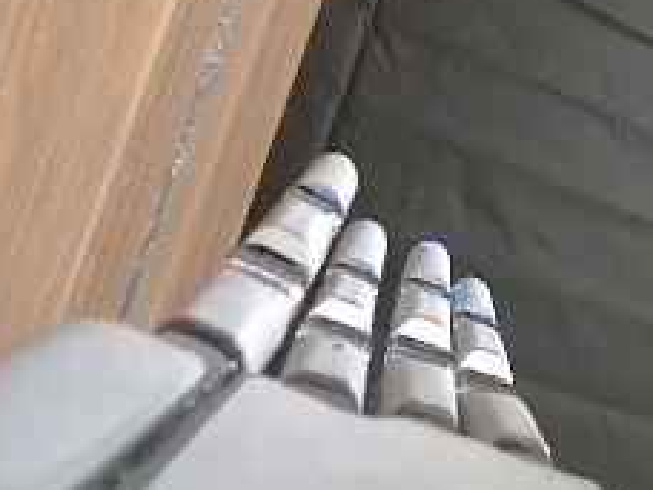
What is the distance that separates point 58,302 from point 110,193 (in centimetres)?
5.4

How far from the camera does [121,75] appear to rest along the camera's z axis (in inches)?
13.22

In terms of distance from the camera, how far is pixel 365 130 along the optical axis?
68.4 centimetres

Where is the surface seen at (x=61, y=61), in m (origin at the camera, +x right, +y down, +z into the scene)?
(-0.092, -0.063, 0.285)

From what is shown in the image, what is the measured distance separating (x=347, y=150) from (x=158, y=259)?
0.262m

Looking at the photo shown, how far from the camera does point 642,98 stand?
2.120ft

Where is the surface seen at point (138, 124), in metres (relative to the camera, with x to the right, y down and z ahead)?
(-0.088, -0.056, 0.375)

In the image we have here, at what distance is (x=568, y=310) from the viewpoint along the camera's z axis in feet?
2.190

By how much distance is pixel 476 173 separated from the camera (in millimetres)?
673

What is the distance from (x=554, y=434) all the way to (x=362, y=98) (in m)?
0.396

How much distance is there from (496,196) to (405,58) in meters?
0.162

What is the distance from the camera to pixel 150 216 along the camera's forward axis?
1.436ft

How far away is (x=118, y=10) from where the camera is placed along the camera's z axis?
1.023ft

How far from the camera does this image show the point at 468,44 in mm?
666

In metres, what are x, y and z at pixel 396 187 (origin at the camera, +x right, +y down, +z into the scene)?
(0.077, -0.055, 0.683)

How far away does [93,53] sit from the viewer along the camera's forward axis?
30.6cm
